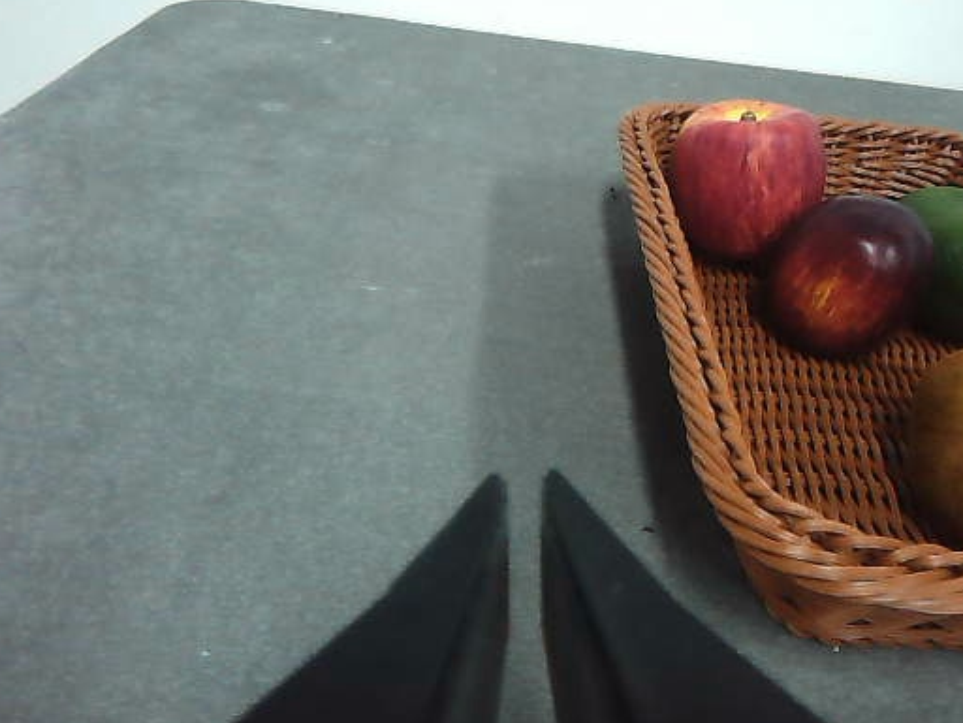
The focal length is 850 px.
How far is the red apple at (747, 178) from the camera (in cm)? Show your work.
Real size: about 7.2 cm
Opposite edges: (747, 100), (747, 258)
Size in pixels = 258 - 100 = 158 px
Depth = focal length * real size / size in pixels = 850 * 7.2 / 158 = 38.7 cm
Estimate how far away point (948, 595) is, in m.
0.191
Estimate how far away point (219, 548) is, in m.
0.247
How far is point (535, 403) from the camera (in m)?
0.317
